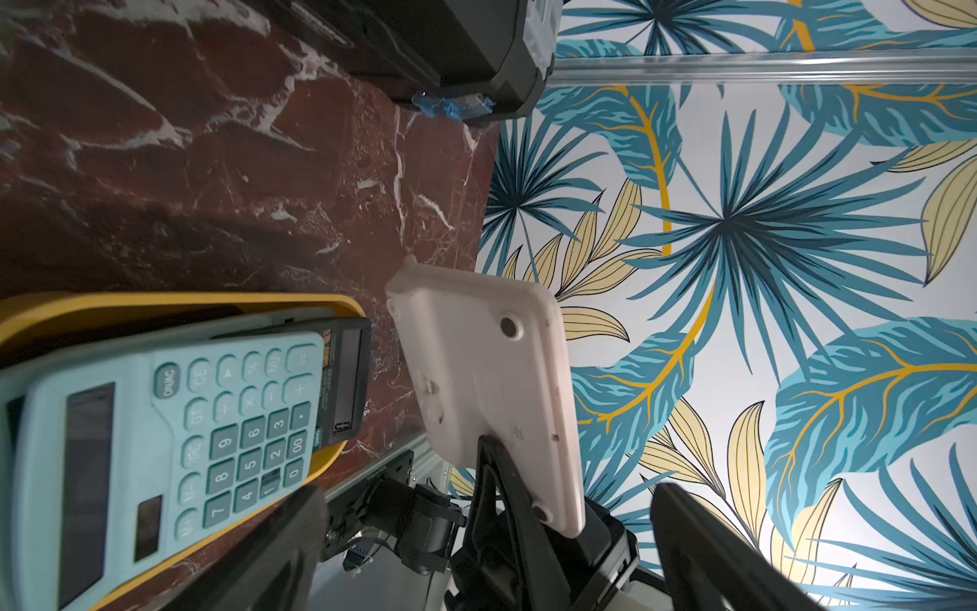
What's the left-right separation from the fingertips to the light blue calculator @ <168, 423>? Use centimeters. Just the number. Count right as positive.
-17.2
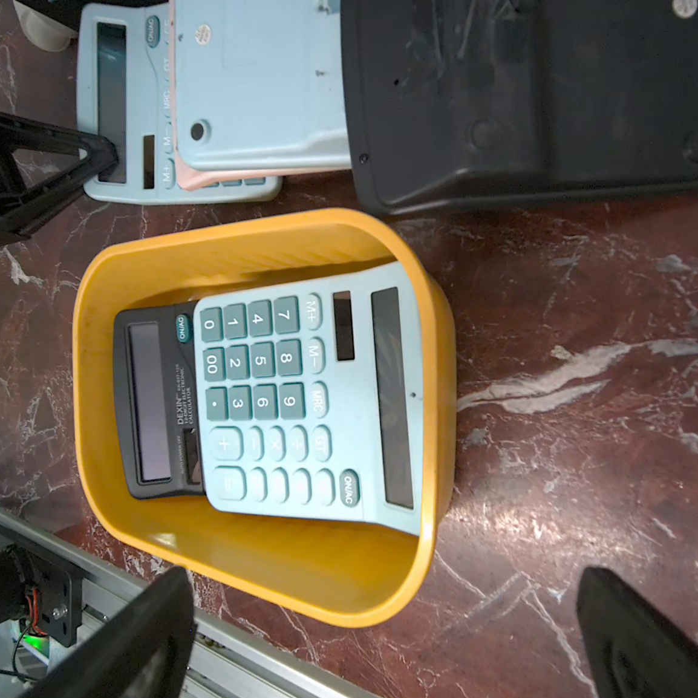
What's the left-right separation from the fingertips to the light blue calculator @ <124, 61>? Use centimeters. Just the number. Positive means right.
-18.1
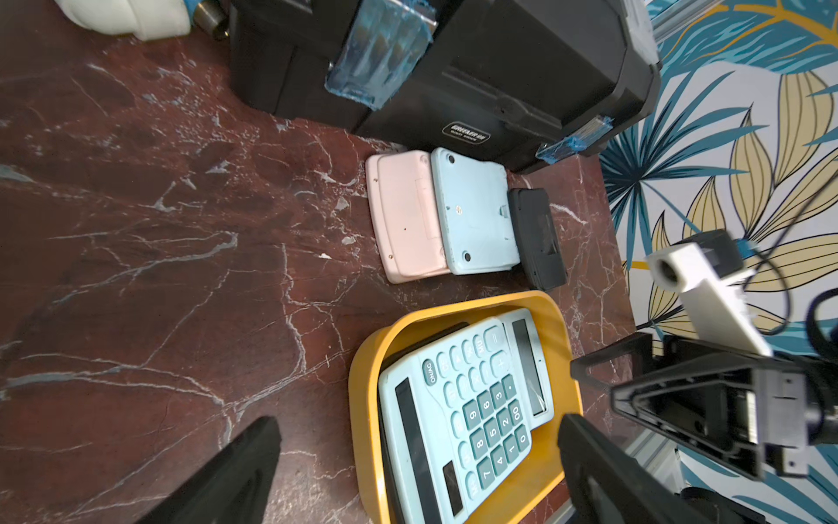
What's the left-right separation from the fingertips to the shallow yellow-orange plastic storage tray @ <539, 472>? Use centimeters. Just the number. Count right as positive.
11.3
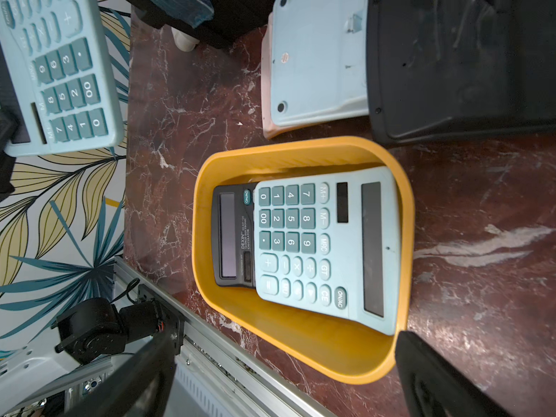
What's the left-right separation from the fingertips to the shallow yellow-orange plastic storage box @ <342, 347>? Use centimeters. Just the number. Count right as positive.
4.7
